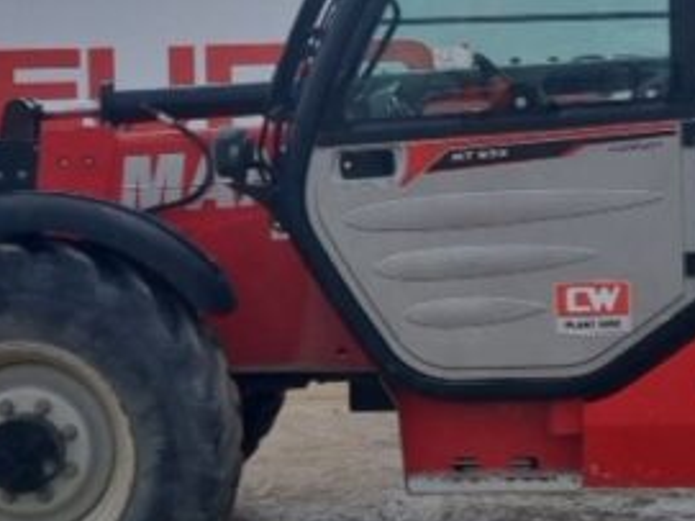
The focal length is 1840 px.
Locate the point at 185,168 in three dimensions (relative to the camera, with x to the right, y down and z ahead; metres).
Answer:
(-0.49, -0.28, 5.57)

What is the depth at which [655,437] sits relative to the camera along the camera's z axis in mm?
5083

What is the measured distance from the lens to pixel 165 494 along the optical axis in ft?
16.3

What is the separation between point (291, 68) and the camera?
17.8 ft

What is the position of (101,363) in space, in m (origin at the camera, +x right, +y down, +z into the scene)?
(-0.66, 0.27, 4.97)

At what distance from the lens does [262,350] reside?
551cm

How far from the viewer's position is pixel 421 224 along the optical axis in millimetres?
5083

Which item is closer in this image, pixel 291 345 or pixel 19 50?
pixel 291 345

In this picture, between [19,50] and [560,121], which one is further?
[19,50]

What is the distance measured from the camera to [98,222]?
5067mm

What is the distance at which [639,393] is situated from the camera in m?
5.09

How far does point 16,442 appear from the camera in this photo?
5031mm

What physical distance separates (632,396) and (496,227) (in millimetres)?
598

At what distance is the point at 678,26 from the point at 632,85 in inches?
8.1

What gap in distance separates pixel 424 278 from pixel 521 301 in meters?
0.28

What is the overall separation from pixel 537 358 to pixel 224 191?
42.9 inches

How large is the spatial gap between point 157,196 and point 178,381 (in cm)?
82

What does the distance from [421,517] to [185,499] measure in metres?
1.94

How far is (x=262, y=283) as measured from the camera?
548 cm

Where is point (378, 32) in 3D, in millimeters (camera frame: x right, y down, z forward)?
(85, -632, 5071)
